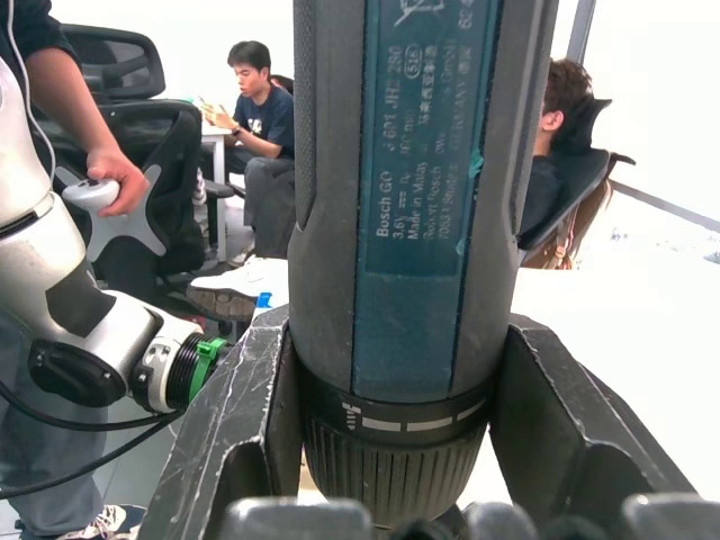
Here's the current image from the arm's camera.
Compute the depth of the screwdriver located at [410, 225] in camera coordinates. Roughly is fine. 60 mm
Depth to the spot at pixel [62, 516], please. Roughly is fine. 849 mm
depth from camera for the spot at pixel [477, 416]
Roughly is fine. 78 mm
